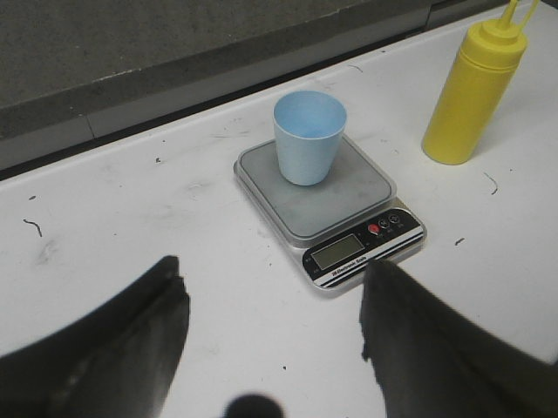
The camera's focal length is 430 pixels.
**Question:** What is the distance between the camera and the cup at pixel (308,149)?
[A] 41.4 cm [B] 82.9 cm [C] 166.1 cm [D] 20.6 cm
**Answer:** A

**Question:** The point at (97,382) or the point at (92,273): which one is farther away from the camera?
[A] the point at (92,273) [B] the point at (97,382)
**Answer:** A

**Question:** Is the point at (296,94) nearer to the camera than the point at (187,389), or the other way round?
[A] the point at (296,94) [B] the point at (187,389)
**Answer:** B

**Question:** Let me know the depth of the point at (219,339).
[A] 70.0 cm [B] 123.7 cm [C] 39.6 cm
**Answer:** C

